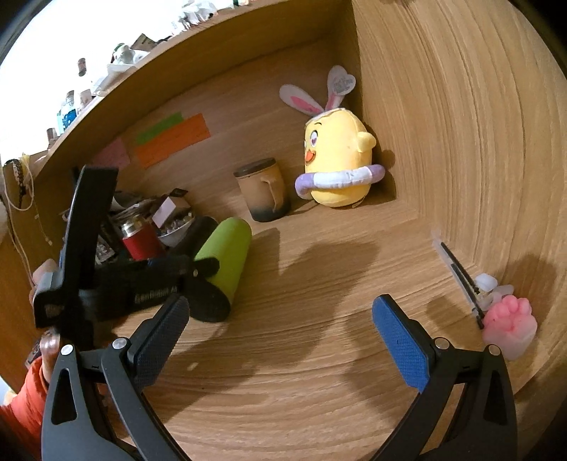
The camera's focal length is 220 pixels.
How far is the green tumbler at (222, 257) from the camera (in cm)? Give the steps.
Physical size: about 6.0 cm
Opposite edges: (199, 250), (244, 264)
Size in pixels = sqrt((244 - 199)^2 + (264 - 250)^2) = 47 px
Distance = focal length * physical size / size in pixels = 220 * 6.0 / 47 = 28.1 cm
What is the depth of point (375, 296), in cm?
19.0
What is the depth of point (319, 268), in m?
0.260
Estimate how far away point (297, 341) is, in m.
0.176
